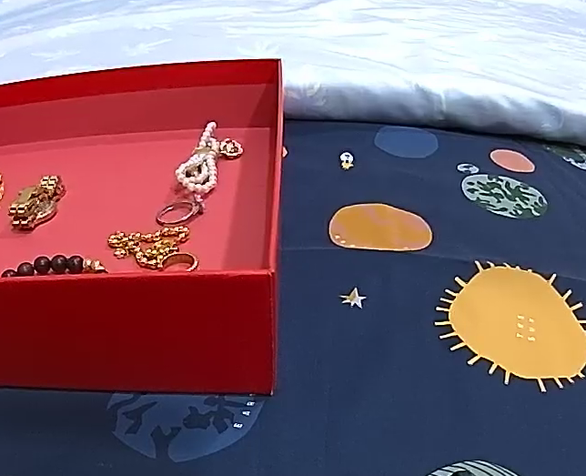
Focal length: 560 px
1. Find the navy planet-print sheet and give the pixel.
(x=554, y=452)
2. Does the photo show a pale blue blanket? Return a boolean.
true
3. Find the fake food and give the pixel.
not found
